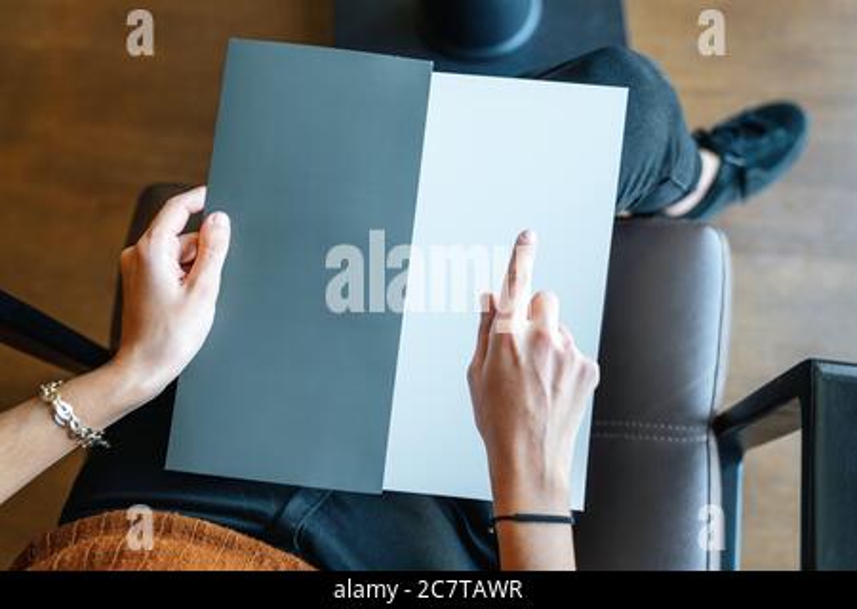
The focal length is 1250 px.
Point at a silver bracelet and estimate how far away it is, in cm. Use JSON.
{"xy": [69, 417], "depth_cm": 85.9}
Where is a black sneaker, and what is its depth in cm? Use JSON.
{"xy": [751, 153], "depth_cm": 121.4}
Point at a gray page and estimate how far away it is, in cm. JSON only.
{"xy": [279, 276], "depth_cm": 89.8}
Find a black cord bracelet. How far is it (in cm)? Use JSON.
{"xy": [536, 520], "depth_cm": 80.6}
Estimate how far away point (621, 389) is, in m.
0.968
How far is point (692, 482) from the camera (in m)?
0.946
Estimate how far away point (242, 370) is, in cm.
89.3
